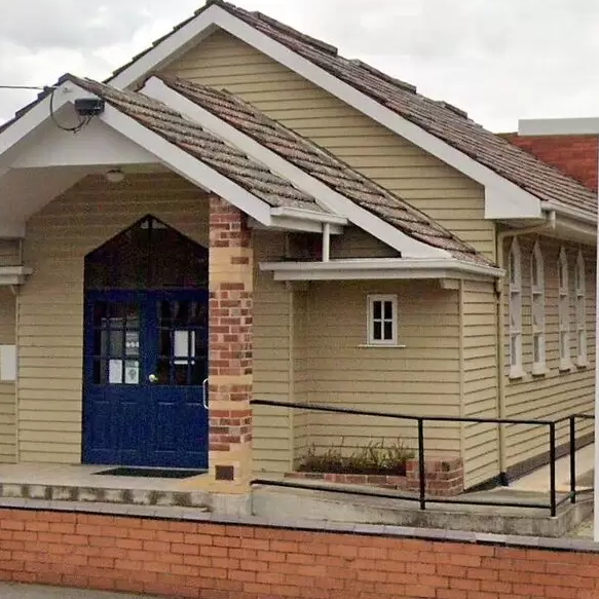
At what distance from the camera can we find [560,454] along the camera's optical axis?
16.7 metres

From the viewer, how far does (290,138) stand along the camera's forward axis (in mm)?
14526

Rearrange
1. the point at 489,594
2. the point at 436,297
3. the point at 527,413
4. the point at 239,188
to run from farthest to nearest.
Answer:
the point at 527,413 → the point at 436,297 → the point at 239,188 → the point at 489,594

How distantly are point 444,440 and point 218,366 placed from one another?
305 cm

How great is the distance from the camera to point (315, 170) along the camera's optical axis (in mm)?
13367

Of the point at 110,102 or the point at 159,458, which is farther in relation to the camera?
the point at 159,458

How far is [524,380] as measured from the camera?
51.5 ft

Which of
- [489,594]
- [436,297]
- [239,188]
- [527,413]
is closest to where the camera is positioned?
[489,594]

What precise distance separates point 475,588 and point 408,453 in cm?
459

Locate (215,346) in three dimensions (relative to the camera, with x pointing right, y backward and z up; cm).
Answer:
(-76, -1141, -43)

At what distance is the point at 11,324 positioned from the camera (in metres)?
14.9

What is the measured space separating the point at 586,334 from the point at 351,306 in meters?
6.71

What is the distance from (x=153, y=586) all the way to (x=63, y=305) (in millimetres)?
5540

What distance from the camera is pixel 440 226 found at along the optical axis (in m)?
14.2

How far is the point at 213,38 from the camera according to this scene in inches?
607

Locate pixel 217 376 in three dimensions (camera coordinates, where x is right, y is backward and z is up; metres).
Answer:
(-0.74, -11.37, -0.69)

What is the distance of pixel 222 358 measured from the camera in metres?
11.4

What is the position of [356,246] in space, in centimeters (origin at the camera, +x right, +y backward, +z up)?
(58, -1301, 55)

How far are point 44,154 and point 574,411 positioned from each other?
942 cm

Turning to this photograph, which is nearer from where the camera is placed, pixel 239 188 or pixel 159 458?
pixel 239 188

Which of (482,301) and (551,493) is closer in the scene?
(551,493)

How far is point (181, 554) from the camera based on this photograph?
9.51 metres

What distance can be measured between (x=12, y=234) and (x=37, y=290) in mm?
711
